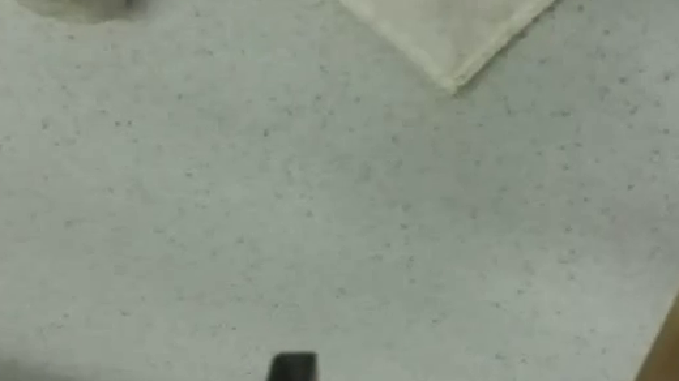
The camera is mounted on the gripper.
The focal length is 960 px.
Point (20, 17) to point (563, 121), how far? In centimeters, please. about 16.8 cm
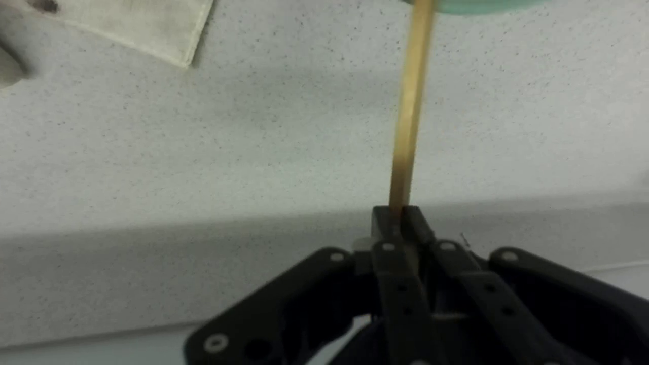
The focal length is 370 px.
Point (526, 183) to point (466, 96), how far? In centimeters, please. about 23.4 cm
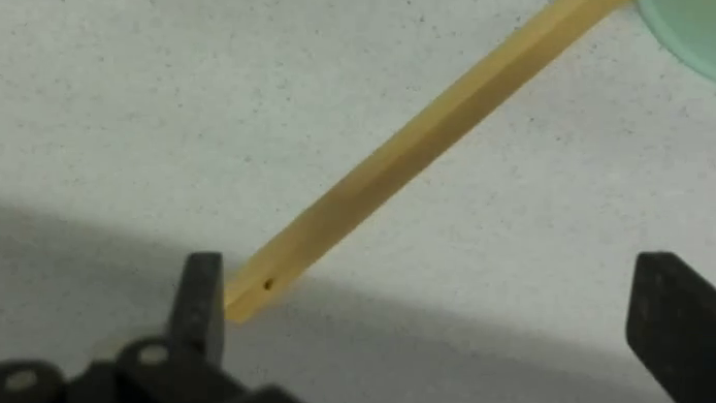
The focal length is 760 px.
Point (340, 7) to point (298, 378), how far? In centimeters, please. about 26.5 cm
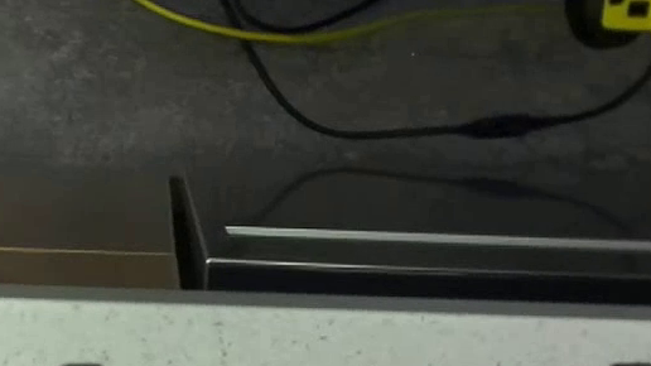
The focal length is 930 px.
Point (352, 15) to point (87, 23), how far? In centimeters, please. about 38.8 cm
